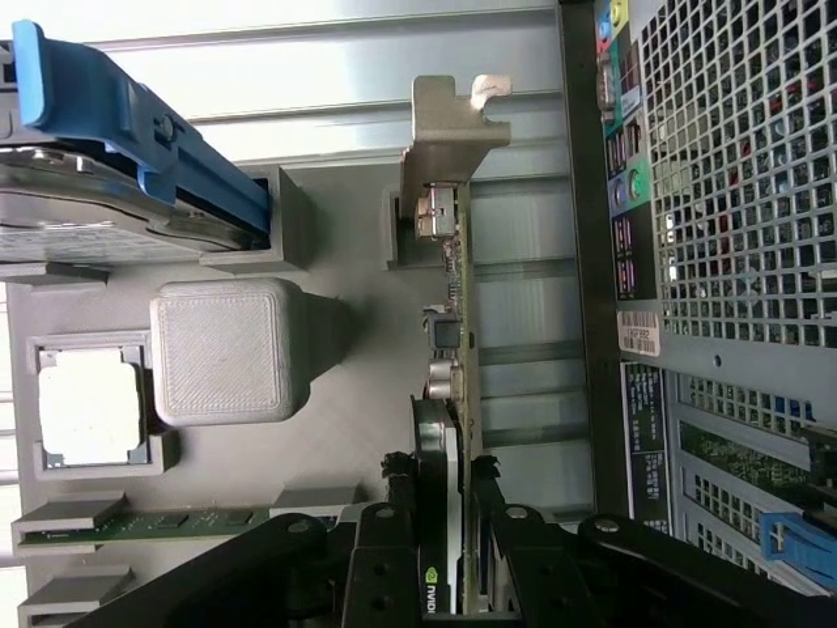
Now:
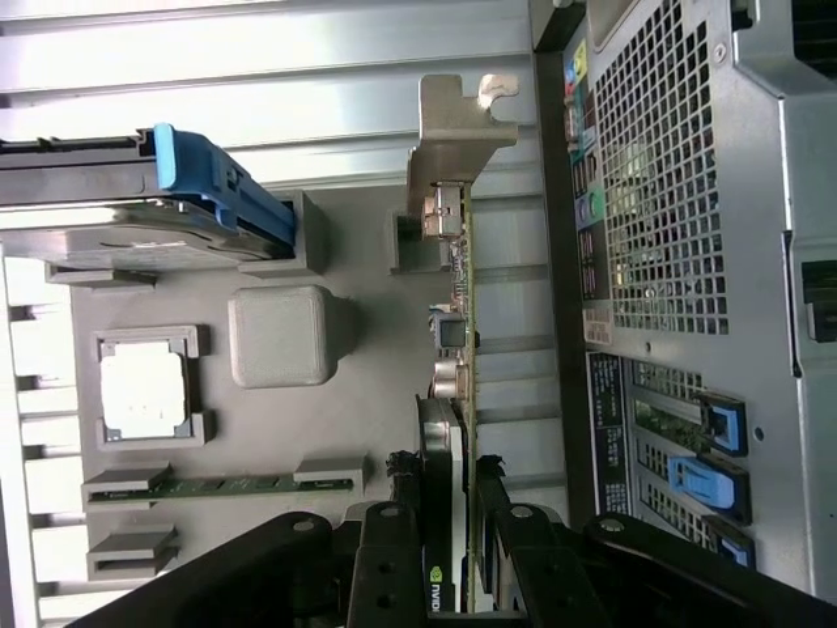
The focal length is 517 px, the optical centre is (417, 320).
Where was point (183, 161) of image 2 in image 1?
[59, 85]
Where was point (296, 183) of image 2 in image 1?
[281, 161]
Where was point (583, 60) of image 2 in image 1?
[624, 7]
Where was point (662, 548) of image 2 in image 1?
on the gripper
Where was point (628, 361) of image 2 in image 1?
[672, 374]
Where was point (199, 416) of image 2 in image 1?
[157, 439]
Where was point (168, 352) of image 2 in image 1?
[120, 362]
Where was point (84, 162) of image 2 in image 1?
out of view
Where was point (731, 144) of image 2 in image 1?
out of view
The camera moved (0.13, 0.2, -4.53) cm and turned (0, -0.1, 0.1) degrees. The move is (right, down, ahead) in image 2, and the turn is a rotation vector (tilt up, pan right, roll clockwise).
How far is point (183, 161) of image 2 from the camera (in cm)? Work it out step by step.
In image 1: (59, 85)
Lens distortion: small
Without the rotation = (59, 85) rotated by (0, 0.1, -0.1) degrees = (60, 86)
Disparity in x = 60 - 183 = -123 px
Pixels from centre = 60 - 417 = -357 px
Depth = (focal length * move right - pixels from centre * move ahead) / disparity = (517 * 0.13 - (-357) * (-4.53)) / (-123) = (67.21 - 1617.21) / (-123) = -1550 / (-123) = 12.6 cm
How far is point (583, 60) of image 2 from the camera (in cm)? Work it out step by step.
In image 1: (624, 7)
Lens distortion: small
Without the rotation = (624, 7) rotated by (0, 0.1, -0.1) degrees = (625, 6)
Disparity in y = 6 - 60 = -54 px
Pixels from centre = 6 - 320 = -314 px
Depth = (focal length * move down - pixels from centre * move ahead) / disparity = (517 * 0.2 - (-314) * (-4.53)) / (-54) = (103.4 - 1422.42) / (-54) = -1319.02 / (-54) = 24.4 cm
